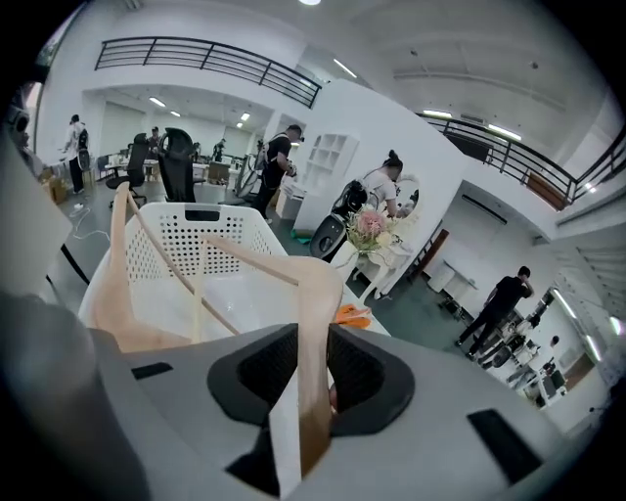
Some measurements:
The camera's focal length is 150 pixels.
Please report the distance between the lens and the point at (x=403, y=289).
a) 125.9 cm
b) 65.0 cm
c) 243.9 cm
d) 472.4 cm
c
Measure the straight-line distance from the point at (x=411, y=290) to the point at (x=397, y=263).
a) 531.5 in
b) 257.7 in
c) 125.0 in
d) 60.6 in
d
